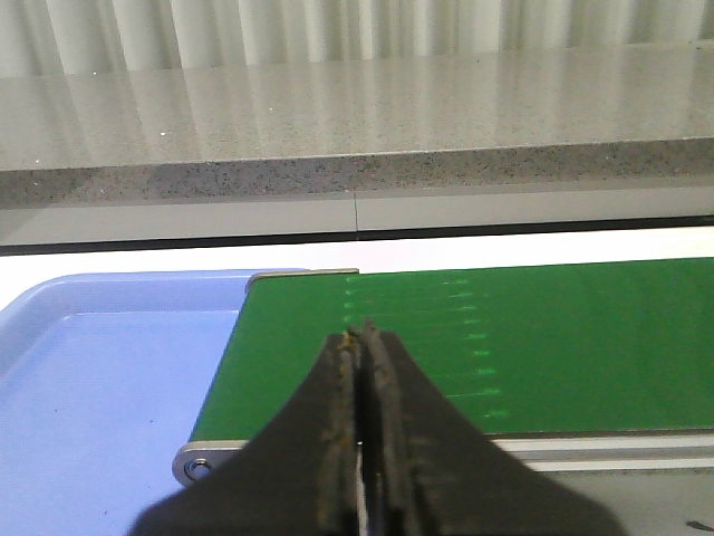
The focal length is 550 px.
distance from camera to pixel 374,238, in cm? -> about 58.0 cm
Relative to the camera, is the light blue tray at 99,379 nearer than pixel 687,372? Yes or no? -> no
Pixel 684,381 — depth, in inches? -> about 10.4 in
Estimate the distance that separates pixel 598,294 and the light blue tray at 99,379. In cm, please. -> about 34.4 cm
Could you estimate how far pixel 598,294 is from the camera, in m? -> about 0.336 m
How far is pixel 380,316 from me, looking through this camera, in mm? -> about 333 mm
